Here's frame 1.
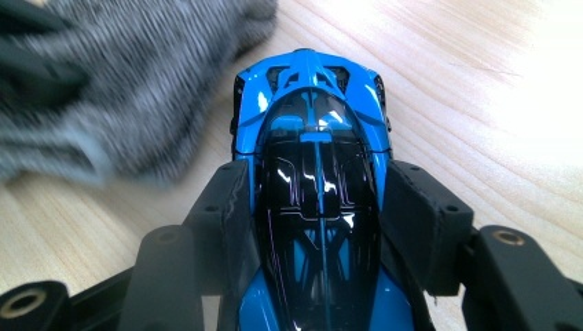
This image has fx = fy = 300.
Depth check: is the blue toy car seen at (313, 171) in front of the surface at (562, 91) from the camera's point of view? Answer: yes
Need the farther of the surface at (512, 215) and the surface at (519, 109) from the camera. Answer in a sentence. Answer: Ranking the surface at (512, 215) and the surface at (519, 109) by depth, the farther comes out as the surface at (519, 109).
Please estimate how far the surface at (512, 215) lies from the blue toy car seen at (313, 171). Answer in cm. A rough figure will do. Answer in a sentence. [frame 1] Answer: The Euclidean distance from the surface at (512, 215) to the blue toy car seen at (313, 171) measures 10 cm.
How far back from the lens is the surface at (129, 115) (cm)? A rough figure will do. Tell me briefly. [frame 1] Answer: The depth of the surface at (129, 115) is 12 cm.
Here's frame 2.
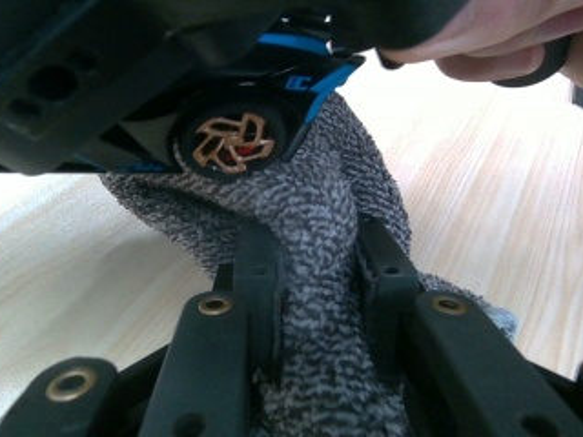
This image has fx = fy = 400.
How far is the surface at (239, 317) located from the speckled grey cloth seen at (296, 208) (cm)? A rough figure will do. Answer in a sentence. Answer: A straight line from the surface at (239, 317) to the speckled grey cloth seen at (296, 208) would be 3 cm long.
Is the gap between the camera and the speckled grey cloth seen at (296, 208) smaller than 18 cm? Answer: yes
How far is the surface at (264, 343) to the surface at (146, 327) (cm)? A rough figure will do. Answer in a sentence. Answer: The surface at (264, 343) and the surface at (146, 327) sit about 9 cm from each other.
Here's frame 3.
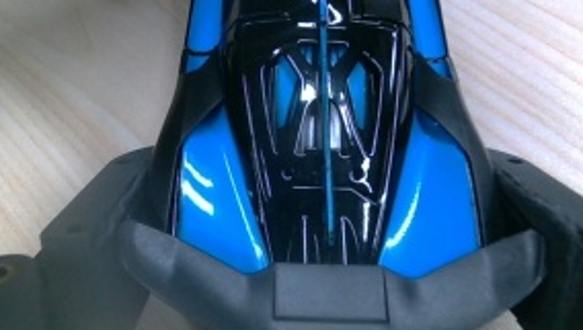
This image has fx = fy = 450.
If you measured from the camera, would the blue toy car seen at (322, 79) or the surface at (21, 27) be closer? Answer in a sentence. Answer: Out of the blue toy car seen at (322, 79) and the surface at (21, 27), closest to the camera is the blue toy car seen at (322, 79).
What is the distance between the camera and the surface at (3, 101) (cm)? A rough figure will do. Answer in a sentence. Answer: The camera sees the surface at (3, 101) at a depth of 12 cm.
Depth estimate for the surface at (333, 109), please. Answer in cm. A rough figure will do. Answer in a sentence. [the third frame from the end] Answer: The distance from the camera to the surface at (333, 109) is 12 cm.
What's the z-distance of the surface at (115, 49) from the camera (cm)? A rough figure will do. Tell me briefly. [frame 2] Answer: The camera depth at the surface at (115, 49) is 5 cm.
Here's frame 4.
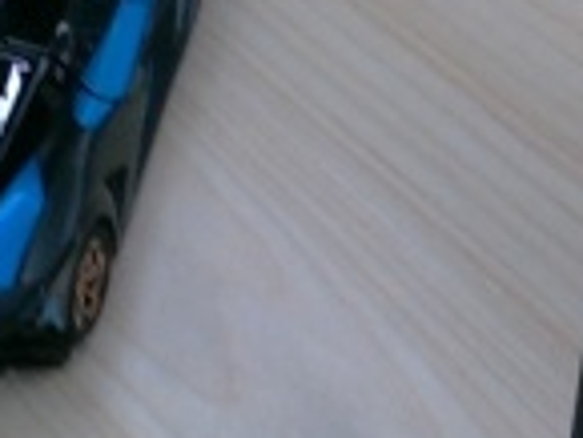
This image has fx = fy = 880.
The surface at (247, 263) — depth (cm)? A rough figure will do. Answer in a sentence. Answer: The surface at (247, 263) lies at roughly 17 cm from the camera.
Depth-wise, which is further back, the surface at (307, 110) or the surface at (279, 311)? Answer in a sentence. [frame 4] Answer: Out of the surface at (307, 110) and the surface at (279, 311), the one further from the camera is the surface at (307, 110).
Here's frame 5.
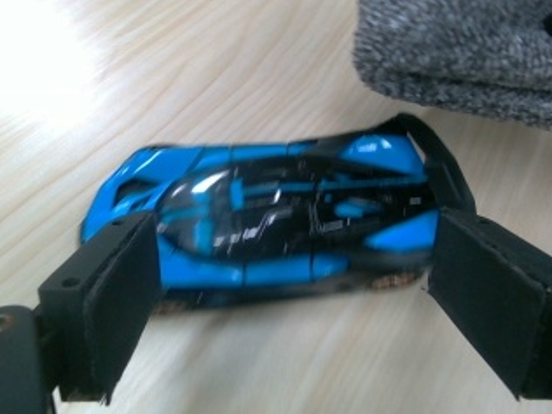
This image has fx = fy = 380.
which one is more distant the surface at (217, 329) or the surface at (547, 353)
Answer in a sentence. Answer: Of the two, the surface at (217, 329) and the surface at (547, 353), the farther is the surface at (217, 329).
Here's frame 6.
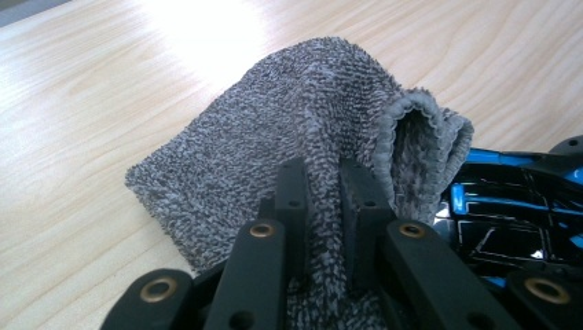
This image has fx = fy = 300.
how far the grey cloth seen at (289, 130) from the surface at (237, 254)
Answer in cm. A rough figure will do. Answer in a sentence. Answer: The distance of the grey cloth seen at (289, 130) from the surface at (237, 254) is about 5 cm.
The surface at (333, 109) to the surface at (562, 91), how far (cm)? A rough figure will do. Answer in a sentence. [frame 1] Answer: The actual distance between the surface at (333, 109) and the surface at (562, 91) is close to 14 cm.
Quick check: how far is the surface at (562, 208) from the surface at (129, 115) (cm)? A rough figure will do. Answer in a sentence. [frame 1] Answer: The vector from the surface at (562, 208) to the surface at (129, 115) has a length of 19 cm.
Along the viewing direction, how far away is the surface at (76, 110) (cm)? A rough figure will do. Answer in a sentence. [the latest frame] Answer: The distance from the camera to the surface at (76, 110) is 18 cm.
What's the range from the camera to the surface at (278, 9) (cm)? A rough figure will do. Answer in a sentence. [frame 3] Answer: The range from the camera to the surface at (278, 9) is 8 cm.
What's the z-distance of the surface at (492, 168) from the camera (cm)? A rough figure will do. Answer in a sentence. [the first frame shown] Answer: The estimated depth of the surface at (492, 168) from the camera is 14 cm.
